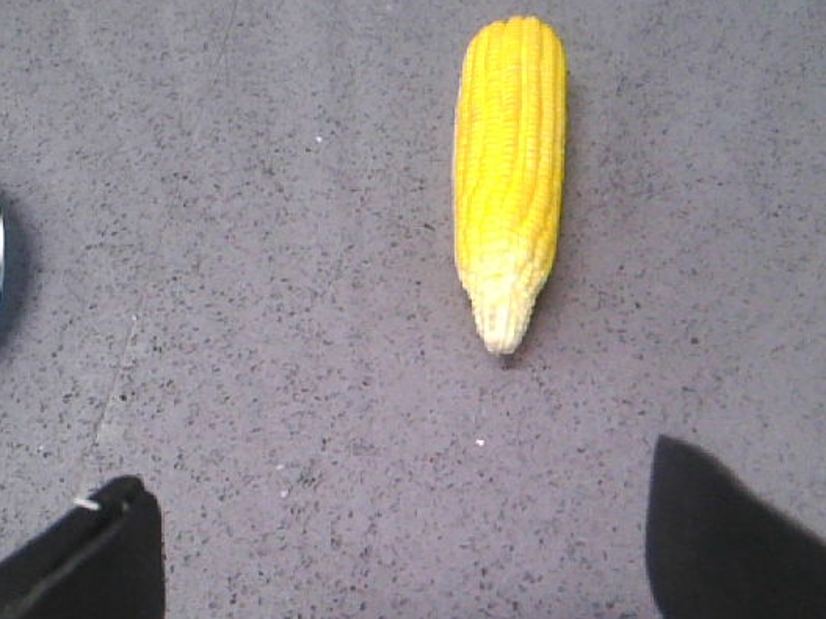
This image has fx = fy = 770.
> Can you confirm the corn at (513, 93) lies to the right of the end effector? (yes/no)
Yes
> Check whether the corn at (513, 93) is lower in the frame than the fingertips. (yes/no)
No
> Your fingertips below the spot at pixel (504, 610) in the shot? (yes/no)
No
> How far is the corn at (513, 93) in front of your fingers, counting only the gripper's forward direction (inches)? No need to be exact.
10 inches
